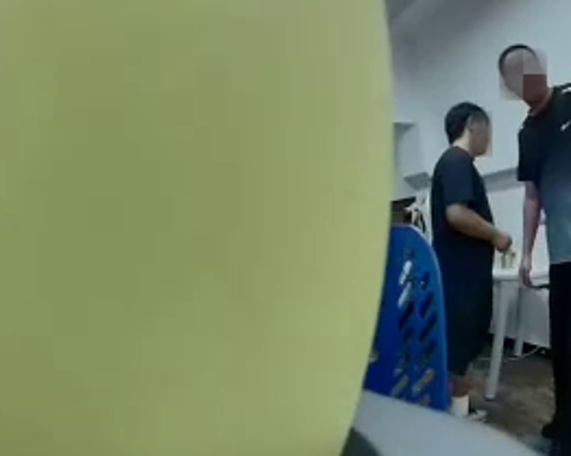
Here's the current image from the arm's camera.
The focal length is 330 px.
How far is the folder near <168, 182> from where the picture was taken?
It's roughly 4.8 cm from the lens.
How far is point <378, 129> from where the picture was taken?
It's roughly 6.7 cm from the lens.
How far is point <190, 169> from where the picture was taken?
It's roughly 4.9 cm from the lens.
How far is point <395, 339> from where the picture was taken?
It's roughly 34.8 cm from the lens.
